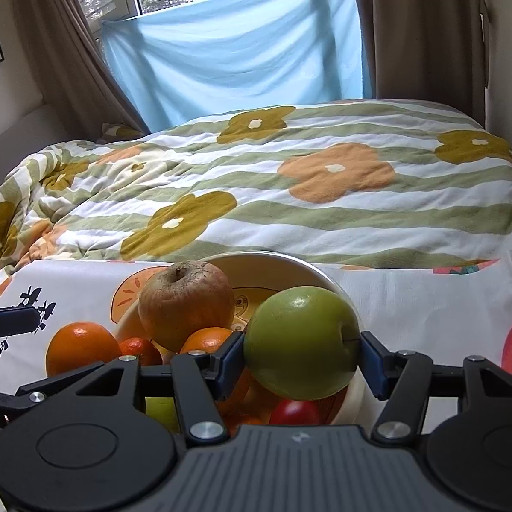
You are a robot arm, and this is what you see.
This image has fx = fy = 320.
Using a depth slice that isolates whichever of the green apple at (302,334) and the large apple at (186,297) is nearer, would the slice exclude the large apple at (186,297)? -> yes
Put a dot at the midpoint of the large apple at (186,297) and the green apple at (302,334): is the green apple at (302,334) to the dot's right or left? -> right
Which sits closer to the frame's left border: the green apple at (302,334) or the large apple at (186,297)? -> the large apple
